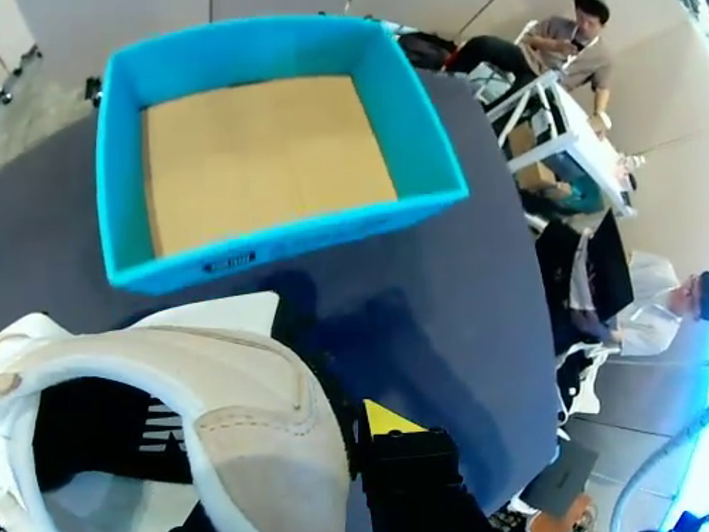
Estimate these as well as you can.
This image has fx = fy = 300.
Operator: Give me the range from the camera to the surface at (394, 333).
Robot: about 41 centimeters
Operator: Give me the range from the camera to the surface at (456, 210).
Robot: about 49 centimeters
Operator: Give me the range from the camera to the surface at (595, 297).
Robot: about 85 centimeters
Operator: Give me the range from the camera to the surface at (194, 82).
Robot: about 33 centimeters
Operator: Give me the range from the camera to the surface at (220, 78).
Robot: about 35 centimeters
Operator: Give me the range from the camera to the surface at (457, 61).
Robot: about 136 centimeters
